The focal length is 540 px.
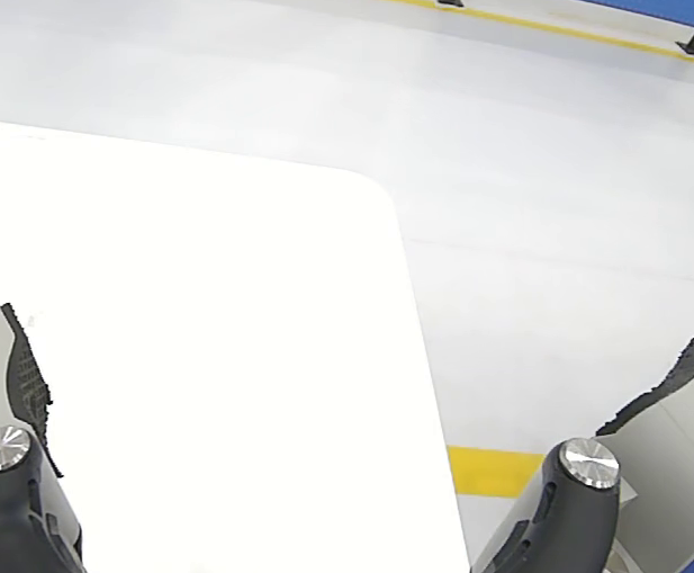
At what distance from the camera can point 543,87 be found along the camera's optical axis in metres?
2.37

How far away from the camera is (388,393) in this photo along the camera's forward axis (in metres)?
0.40

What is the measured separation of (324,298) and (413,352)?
0.08 metres

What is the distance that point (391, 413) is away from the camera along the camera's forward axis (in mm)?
387

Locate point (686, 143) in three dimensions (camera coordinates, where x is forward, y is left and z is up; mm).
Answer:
(2349, -1368, 570)

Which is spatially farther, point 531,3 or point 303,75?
point 531,3

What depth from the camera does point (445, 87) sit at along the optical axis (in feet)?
7.07

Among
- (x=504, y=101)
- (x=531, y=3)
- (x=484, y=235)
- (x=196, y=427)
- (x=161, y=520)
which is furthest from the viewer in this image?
(x=531, y=3)

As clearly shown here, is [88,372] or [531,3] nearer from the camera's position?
[88,372]

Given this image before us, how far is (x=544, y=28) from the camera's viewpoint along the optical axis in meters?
2.87

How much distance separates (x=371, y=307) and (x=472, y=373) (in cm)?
89.0

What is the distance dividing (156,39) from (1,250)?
5.787 ft

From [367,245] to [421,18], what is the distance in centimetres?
242.7

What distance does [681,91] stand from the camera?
2.72 metres

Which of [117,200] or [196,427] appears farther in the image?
[117,200]

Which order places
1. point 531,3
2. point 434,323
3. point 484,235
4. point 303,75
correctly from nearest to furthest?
1. point 434,323
2. point 484,235
3. point 303,75
4. point 531,3

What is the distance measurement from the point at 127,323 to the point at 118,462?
105 mm

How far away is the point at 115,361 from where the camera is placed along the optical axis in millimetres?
358

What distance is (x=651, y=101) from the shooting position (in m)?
2.55

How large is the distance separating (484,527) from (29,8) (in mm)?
2213

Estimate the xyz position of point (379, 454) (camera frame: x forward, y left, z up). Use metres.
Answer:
(0.365, -0.013, -0.117)

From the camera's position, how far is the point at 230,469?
0.33 meters

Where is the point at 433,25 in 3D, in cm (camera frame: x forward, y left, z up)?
(255.4, -35.7, 119.0)
